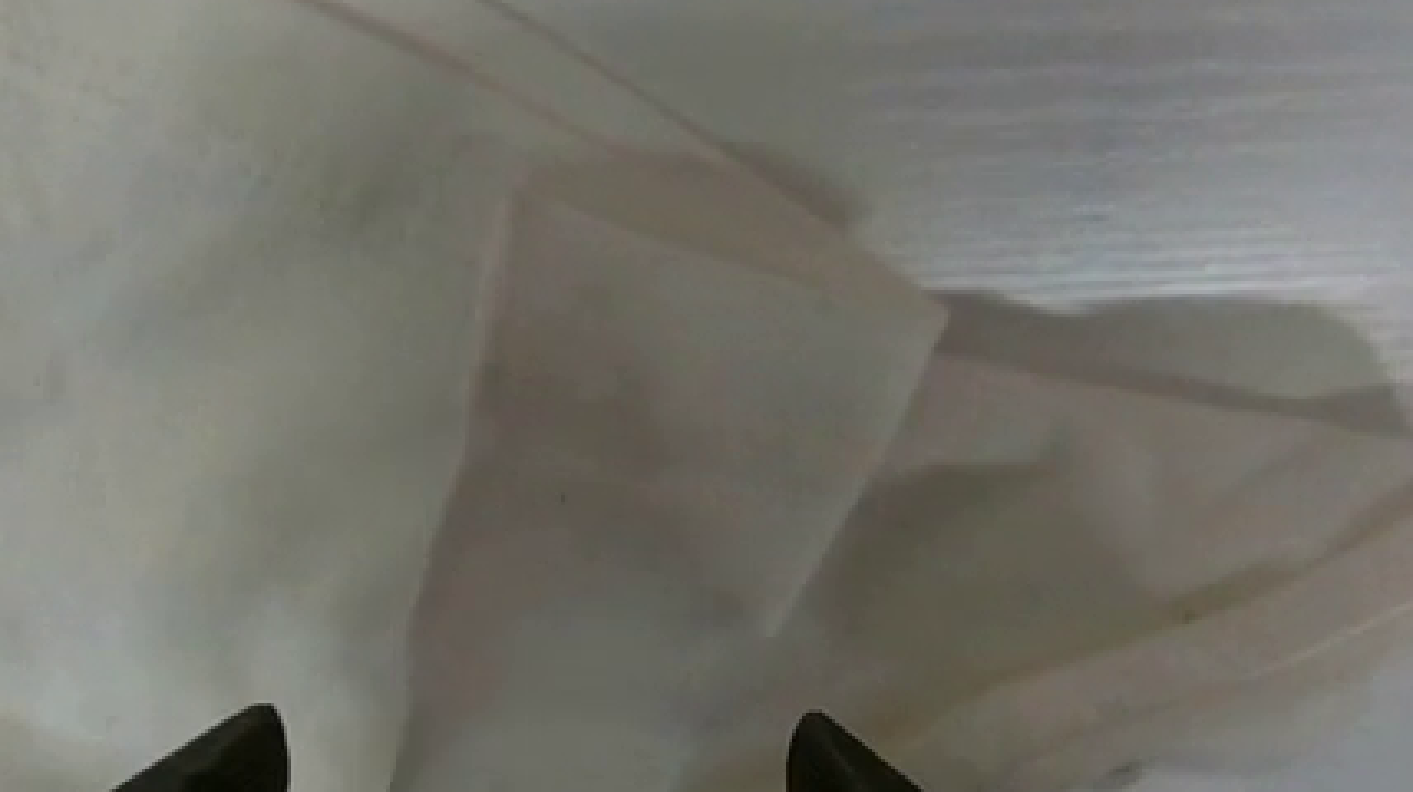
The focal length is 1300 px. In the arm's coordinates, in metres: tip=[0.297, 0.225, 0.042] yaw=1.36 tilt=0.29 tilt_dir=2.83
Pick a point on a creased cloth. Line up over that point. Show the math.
Creased cloth: pixel (87, 311)
Where the gripper would land: (534, 658)
Error right in the image ≈ -0.050 m
Error up in the image ≈ 0.042 m
Image right, in the arm's axes = (cos(yaw), sin(yaw)) = (cos(1.36), sin(1.36)) = (0.209, 0.978)
Image up, in the arm's axes = (-sin(yaw), cos(yaw)) = (-0.978, 0.209)
Move = error right * image right + error up * image up = -0.050 * (0.209, 0.978) + 0.042 * (-0.978, 0.209) = (-0.052, -0.040) m
New position = tip + move = (0.297, 0.225) + (-0.052, -0.040) = (0.245, 0.185) m
Length of the move = sqrt((-0.052)^2 + (-0.040)^2) = 0.066 m
Lined up to begin with (within 0.02 m)? 0.066 >= 0.02, so no
